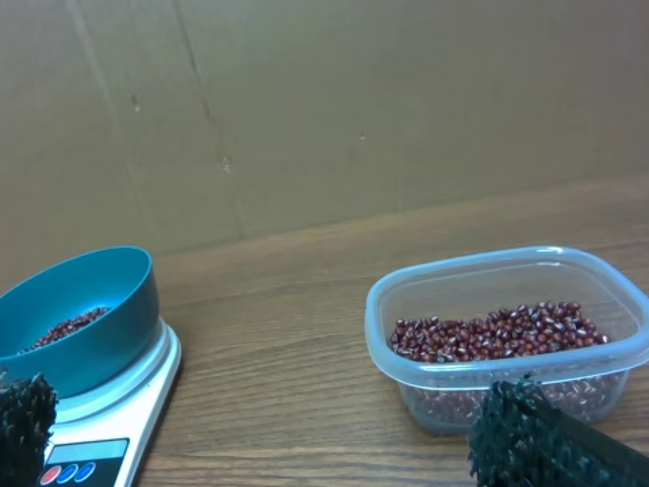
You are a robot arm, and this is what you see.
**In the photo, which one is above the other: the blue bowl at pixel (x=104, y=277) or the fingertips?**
The blue bowl at pixel (x=104, y=277) appears above the fingertips in the photo.

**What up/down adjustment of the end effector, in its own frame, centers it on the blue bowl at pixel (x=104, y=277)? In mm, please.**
Move 158 mm down.

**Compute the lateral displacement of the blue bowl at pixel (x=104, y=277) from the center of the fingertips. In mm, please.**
It's 179 mm to the left.

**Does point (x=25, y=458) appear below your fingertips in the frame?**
Yes.

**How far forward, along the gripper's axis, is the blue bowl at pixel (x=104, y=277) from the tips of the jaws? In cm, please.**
About 33.4 cm along the axis.

